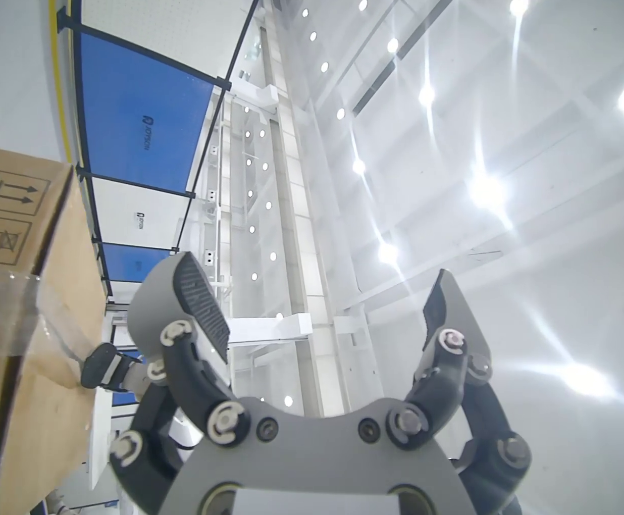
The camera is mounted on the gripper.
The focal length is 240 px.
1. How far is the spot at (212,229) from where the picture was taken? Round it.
Approx. 6.43 m
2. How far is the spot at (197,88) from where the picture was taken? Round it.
Approx. 1.96 m
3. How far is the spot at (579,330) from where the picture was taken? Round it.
Approx. 2.48 m
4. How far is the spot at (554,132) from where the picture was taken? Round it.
Approx. 2.64 m
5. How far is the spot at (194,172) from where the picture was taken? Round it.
Approx. 2.65 m
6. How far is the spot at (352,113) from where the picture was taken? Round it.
Approx. 5.10 m
